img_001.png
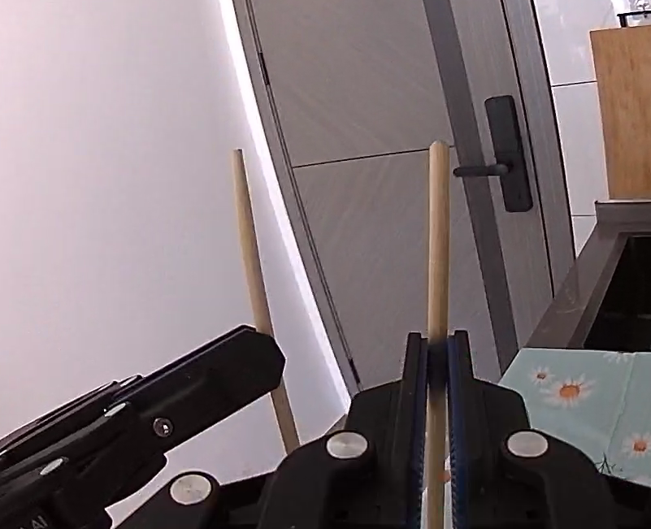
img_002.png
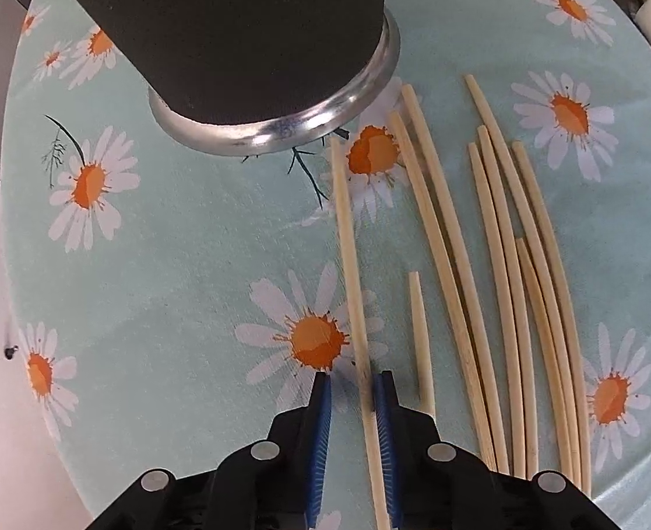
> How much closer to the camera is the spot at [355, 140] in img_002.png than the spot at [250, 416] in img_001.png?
1.50 metres
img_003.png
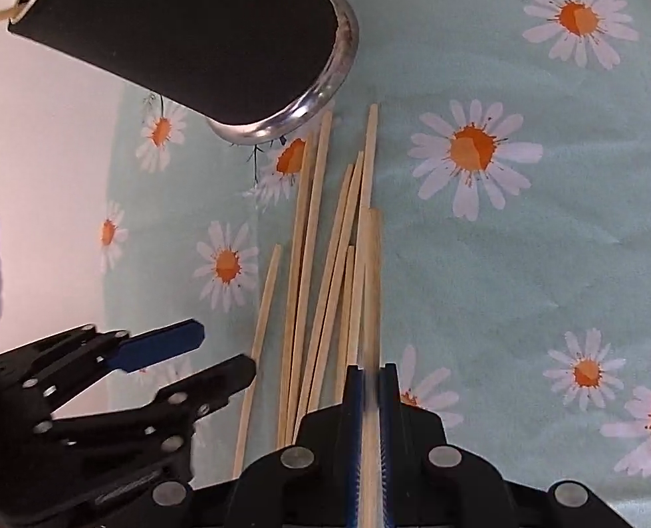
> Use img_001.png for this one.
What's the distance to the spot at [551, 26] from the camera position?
around 0.87 metres
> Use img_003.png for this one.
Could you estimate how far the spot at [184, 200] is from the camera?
around 0.27 metres
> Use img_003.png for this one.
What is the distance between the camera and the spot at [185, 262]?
around 0.26 metres
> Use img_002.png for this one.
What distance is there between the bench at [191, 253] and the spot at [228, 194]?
around 0.03 metres
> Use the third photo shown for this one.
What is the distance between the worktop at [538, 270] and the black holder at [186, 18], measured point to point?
around 0.18 metres
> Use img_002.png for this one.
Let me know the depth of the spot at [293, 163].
around 0.14 metres
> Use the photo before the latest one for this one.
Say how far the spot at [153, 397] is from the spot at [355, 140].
around 0.13 metres
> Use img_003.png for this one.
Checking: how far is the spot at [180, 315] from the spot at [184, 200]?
around 0.08 metres
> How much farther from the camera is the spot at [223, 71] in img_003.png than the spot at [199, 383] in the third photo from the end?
0.05 metres
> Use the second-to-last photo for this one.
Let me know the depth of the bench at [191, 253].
around 0.14 metres
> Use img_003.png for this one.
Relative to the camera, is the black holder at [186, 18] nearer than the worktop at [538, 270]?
yes
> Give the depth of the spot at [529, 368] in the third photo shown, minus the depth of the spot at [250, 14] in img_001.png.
-1.25 metres
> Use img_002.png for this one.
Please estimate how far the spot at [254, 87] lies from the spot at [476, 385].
around 0.13 metres
